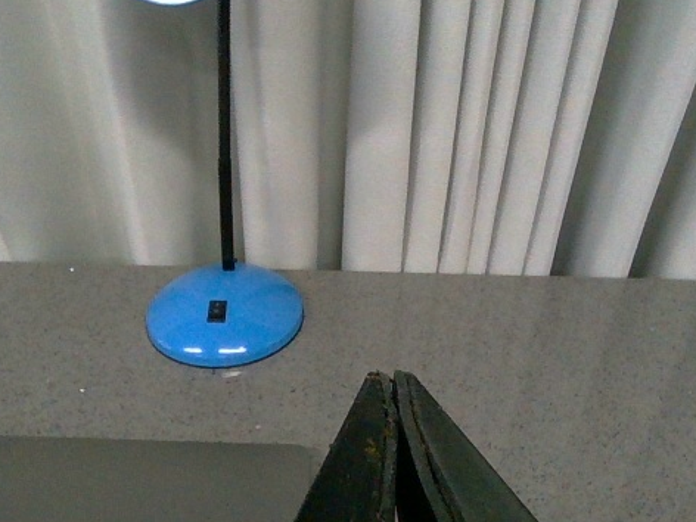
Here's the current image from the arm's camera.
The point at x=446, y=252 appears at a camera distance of 61 cm.
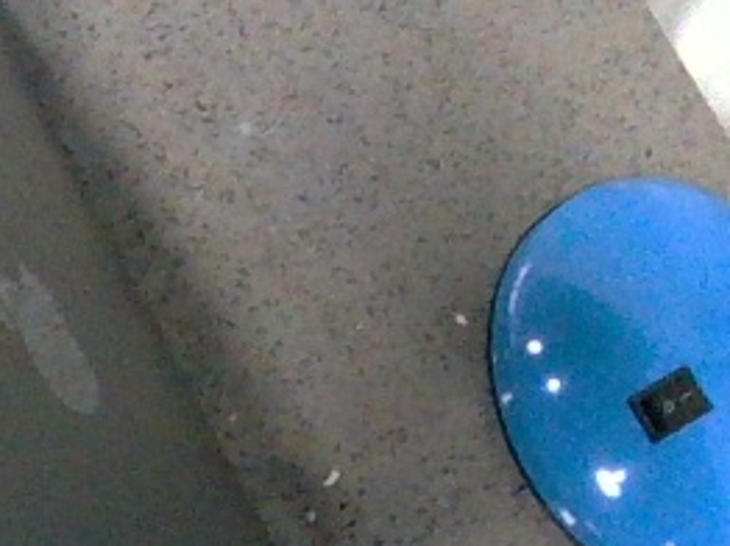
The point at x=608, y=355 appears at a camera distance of 34 cm.
